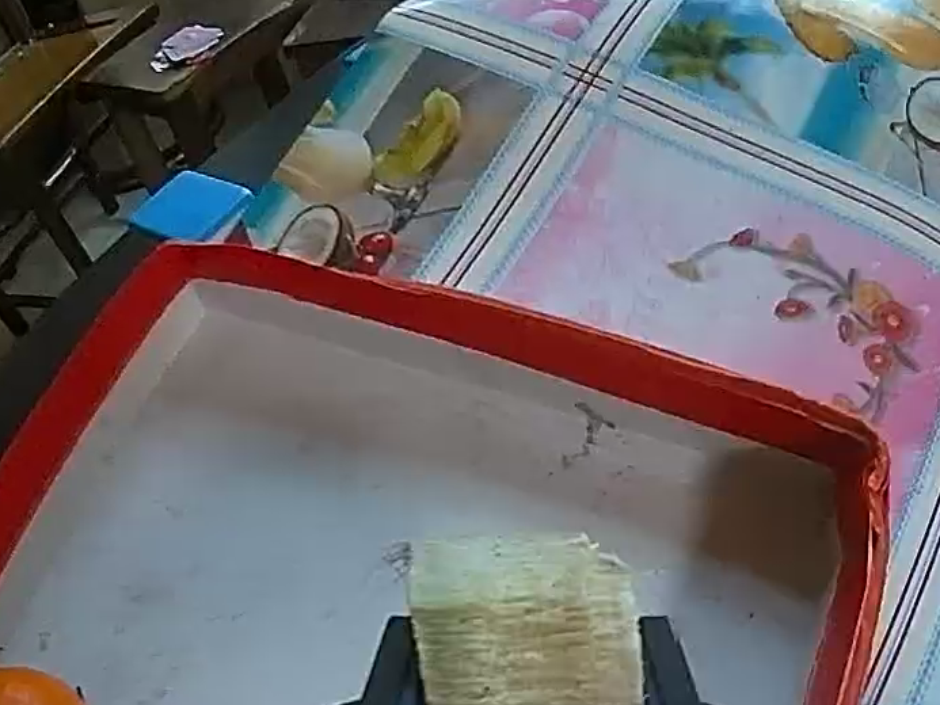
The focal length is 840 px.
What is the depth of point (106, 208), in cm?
159.4
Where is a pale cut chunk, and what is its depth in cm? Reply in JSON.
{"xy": [521, 628], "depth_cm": 9.4}
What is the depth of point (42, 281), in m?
1.429
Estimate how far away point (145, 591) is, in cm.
18.6
